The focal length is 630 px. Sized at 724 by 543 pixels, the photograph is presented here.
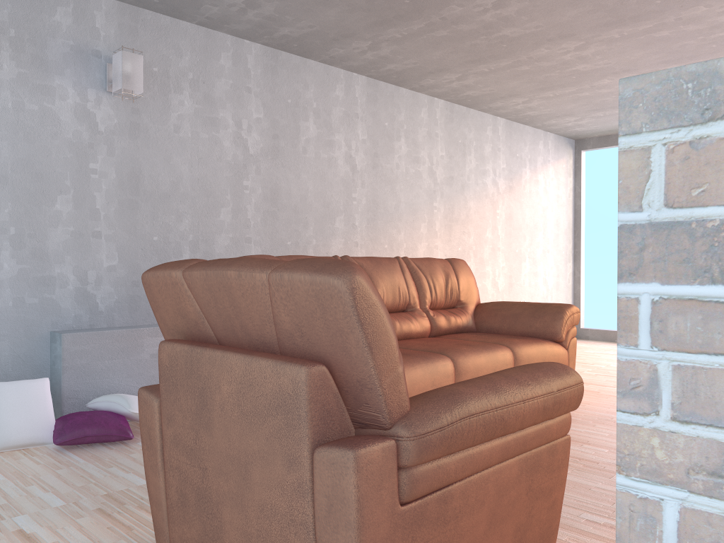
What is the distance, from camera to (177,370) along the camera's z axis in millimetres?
1612

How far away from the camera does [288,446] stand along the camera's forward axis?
1308 millimetres

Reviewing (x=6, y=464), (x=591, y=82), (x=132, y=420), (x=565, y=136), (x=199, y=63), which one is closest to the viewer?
(x=6, y=464)

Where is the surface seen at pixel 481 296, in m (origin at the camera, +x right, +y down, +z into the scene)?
(1.22, 0.26, 6.40)

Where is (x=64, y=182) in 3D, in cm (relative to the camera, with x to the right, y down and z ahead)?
(-167, -50, 352)

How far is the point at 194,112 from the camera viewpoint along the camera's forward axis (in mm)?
4080

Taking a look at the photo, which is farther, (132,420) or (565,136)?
(565,136)

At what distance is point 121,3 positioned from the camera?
3.74 metres

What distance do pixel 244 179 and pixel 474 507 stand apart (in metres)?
3.31

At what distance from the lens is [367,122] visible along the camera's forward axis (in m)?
5.21

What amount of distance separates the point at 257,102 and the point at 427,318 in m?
1.94

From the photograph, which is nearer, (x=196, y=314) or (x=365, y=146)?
(x=196, y=314)

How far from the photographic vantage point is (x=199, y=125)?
4110 millimetres

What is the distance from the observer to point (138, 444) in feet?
10.4

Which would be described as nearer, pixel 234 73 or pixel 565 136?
pixel 234 73

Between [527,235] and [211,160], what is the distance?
4.05 m

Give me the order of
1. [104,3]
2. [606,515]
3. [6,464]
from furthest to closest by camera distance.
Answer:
1. [104,3]
2. [6,464]
3. [606,515]

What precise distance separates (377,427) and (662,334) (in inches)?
34.8

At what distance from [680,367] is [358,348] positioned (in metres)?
0.80

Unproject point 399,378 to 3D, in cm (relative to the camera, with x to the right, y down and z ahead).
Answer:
(8, 22, 129)

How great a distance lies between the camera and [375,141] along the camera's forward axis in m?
5.27

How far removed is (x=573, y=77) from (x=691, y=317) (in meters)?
5.22

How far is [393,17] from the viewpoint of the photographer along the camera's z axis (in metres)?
3.96
